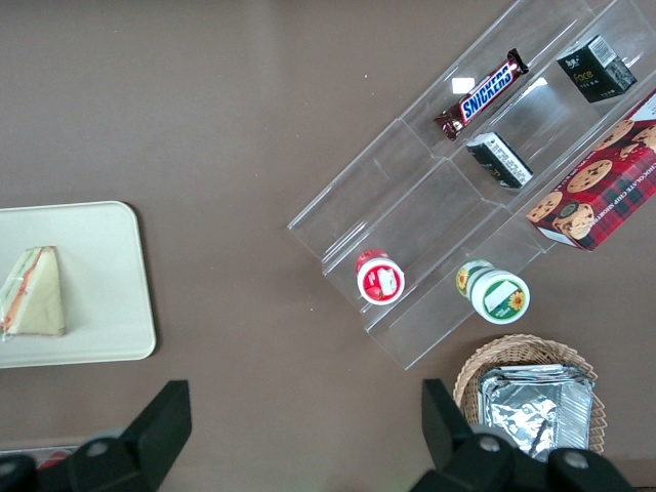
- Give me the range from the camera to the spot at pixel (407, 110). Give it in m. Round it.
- ~0.58 metres
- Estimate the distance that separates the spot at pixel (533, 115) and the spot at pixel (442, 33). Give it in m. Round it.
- ~0.17 metres
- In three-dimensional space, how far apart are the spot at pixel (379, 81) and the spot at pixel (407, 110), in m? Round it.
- ~0.06 metres
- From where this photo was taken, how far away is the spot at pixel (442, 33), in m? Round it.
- ~0.57 metres
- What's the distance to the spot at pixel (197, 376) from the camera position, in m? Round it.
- ~0.66 metres
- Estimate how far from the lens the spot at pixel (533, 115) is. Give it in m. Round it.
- ~0.58 metres
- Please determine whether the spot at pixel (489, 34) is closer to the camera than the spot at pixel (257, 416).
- Yes
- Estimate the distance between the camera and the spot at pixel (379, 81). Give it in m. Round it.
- ~0.58 metres
